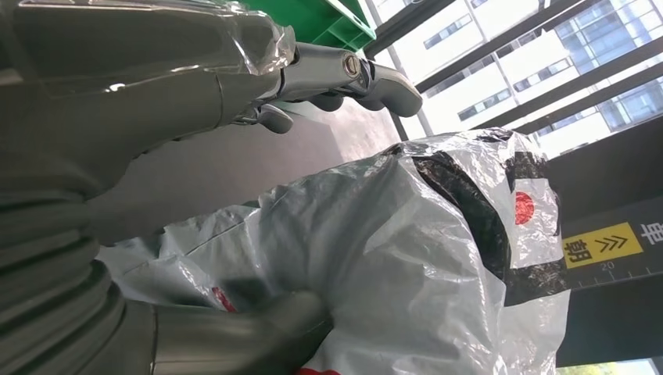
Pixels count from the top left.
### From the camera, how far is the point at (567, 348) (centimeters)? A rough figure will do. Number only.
23

